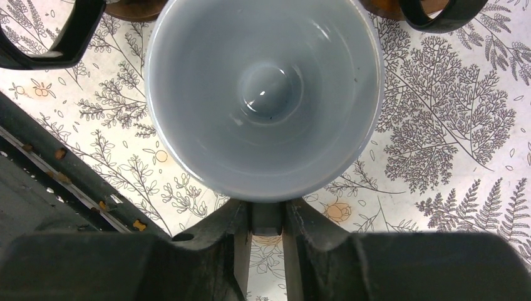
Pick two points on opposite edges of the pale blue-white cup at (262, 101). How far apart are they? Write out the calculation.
Real span ≈ 8.3 cm
Edge pixels: (147, 101), (381, 101)
Apparent span = 381 - 147 = 234 px
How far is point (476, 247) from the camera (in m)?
0.032
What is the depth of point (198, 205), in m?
0.212
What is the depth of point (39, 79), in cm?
19.1
